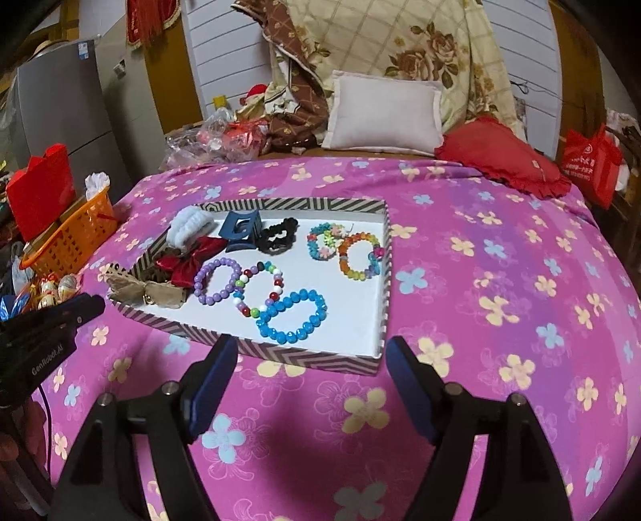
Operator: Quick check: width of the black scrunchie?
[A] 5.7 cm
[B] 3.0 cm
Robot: A
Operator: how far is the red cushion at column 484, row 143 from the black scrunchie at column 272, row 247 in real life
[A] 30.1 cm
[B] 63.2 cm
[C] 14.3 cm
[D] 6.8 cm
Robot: B
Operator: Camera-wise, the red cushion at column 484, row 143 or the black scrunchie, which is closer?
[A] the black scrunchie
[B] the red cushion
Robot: A
